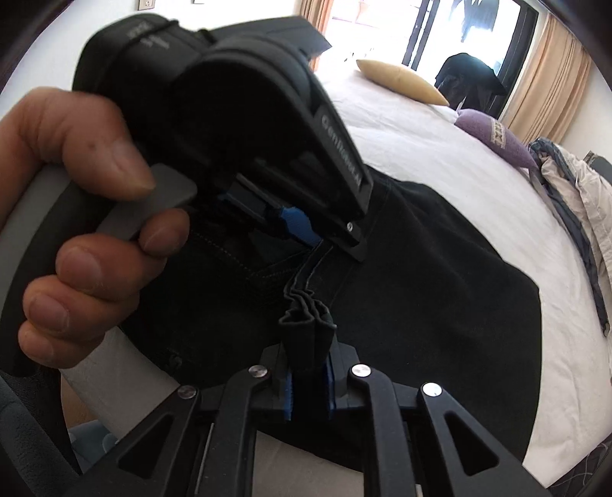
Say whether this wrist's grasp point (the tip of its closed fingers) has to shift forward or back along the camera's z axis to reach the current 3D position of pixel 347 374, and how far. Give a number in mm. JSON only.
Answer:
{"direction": "back", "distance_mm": 56}

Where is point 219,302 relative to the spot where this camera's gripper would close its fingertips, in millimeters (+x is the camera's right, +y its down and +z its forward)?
(-53, -12, 3)

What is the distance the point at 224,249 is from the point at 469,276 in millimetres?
192

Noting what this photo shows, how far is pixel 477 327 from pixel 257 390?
0.162 meters

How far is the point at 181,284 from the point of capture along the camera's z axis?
0.130 meters

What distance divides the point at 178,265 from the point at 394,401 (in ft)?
0.451

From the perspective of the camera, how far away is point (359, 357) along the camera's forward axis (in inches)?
5.01

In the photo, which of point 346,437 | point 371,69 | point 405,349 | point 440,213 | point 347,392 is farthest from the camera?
point 371,69

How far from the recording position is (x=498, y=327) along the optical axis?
135mm

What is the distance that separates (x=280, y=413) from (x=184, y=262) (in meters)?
0.112

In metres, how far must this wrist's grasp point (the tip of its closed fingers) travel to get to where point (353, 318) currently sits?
0.031

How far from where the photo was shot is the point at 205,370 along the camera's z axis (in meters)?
0.113

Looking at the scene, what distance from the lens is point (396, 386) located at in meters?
0.067

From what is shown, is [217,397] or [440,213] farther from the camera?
[440,213]

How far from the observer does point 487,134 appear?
1.990ft

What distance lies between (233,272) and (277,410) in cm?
9.4

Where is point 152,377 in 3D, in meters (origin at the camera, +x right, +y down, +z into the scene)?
(-0.094, 0.071, 0.109)

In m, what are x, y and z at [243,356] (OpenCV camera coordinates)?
(-0.034, 0.052, 0.119)

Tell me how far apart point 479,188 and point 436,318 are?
1.246 ft

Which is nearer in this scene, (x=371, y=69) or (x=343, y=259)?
(x=343, y=259)

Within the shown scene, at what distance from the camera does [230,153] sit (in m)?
0.061

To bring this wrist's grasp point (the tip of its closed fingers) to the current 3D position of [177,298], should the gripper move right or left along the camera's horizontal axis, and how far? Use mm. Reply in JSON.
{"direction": "left", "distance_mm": 79}

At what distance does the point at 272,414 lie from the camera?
61 millimetres

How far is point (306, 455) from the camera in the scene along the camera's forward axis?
10.0 cm

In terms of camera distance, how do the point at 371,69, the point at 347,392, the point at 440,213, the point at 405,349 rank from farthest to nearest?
the point at 371,69
the point at 440,213
the point at 405,349
the point at 347,392

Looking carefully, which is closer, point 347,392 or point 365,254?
point 347,392

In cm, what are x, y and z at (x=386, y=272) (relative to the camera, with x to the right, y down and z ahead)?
(5.7, 0.7, 15.9)
